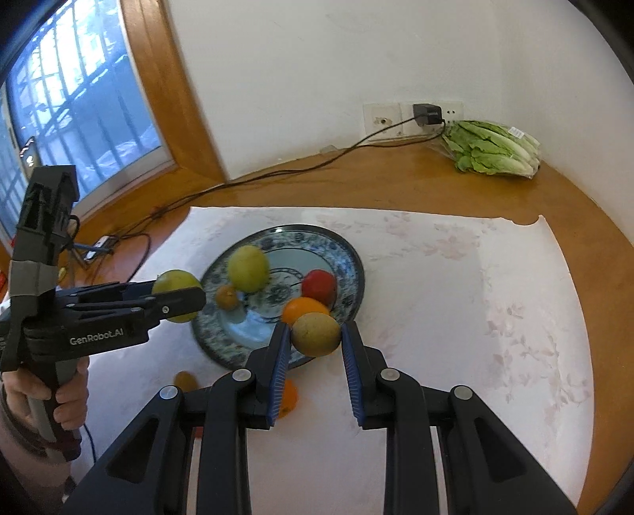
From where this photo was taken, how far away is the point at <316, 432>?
around 14.5 cm
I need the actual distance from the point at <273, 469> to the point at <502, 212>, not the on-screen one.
around 38.8 cm
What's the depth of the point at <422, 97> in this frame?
around 42.0 cm
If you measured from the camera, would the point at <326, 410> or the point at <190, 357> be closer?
the point at <326, 410>
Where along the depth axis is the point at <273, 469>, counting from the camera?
around 12.7 cm
